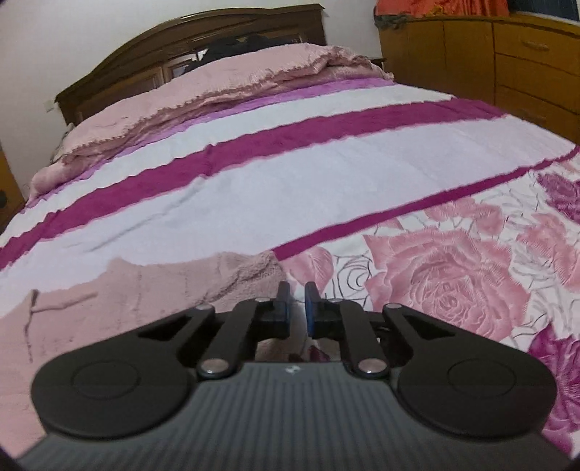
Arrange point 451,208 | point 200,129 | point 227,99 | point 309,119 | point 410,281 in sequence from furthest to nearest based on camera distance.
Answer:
point 227,99 > point 200,129 > point 309,119 > point 451,208 > point 410,281

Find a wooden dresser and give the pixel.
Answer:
(508, 61)

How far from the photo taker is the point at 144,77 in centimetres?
145.3

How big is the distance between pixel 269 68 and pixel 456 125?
78.6 cm

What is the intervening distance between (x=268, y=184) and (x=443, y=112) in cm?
42.2

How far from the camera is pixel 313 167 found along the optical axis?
0.32 m

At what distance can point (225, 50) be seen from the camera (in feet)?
4.37

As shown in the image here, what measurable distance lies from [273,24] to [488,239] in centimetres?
196.7

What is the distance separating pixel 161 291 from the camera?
18.3cm

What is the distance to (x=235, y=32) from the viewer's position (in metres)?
1.49

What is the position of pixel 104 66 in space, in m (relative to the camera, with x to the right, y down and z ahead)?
(-1.369, -1.131, 1.328)

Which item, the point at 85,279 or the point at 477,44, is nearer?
the point at 85,279

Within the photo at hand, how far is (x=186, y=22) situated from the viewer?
1356mm

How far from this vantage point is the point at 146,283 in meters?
0.20

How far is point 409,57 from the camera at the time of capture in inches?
58.74

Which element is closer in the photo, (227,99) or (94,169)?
(94,169)

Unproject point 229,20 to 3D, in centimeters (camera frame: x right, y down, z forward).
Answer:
(-44.8, -140.2, 142.9)

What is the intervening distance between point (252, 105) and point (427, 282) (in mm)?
793
